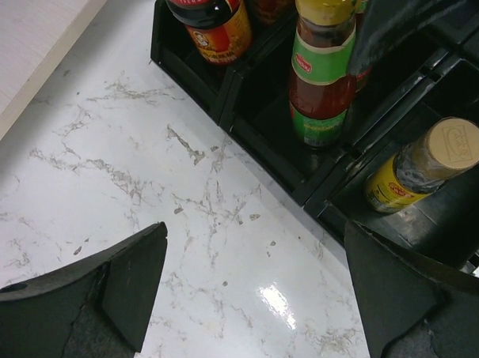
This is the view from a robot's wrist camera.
(1) How far are you from the tray at x=456, y=225? Measure from the fingertips. (Unit: inches) Reply in plain English.
Solution: Distance from the claw tips to the tray at x=456, y=225 is estimated at 9.2in.
(2) How far are you from the yellow cap at x=325, y=12? Measure from the fingertips. (Unit: inches) Reply in plain English.
Solution: Distance from the claw tips to the yellow cap at x=325, y=12 is estimated at 4.4in.
